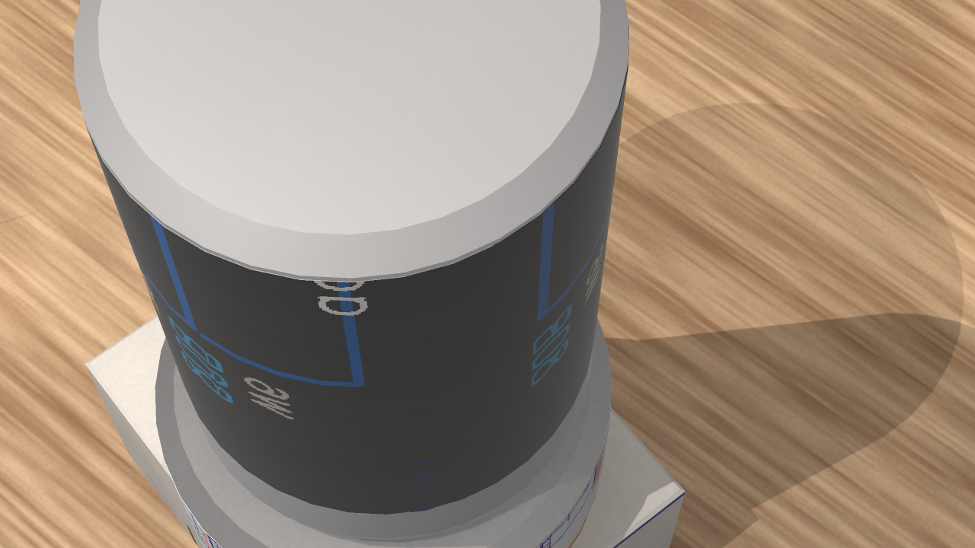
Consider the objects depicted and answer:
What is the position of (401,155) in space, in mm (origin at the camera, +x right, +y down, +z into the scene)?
(-11, -15, 230)

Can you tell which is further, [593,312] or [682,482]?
[682,482]

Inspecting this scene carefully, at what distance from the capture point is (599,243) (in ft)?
0.887

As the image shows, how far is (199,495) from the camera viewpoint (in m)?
0.327

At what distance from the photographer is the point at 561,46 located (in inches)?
9.34

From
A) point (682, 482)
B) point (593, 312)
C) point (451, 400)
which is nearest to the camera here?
point (451, 400)

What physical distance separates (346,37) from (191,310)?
0.045m

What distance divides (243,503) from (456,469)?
0.167 feet

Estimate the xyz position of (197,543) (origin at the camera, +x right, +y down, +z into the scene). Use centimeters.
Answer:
(-6.5, 6.0, 40.9)

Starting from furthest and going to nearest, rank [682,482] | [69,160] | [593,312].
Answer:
[69,160]
[682,482]
[593,312]

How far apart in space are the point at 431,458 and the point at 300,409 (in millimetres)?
27

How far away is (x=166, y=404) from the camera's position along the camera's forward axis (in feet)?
1.101

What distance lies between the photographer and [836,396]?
16.93 inches

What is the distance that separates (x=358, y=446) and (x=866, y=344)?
0.633ft

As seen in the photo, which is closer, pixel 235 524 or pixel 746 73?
pixel 235 524

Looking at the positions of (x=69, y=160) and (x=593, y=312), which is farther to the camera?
(x=69, y=160)

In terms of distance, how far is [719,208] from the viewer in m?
0.453

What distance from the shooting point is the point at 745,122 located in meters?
0.464

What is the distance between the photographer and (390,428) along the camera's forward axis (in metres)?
0.272

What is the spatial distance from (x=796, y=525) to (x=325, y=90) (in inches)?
8.60

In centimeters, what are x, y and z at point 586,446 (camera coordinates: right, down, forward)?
(1.8, 3.1, 33.1)

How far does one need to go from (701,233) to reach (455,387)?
196 mm

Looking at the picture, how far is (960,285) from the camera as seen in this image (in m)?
0.443
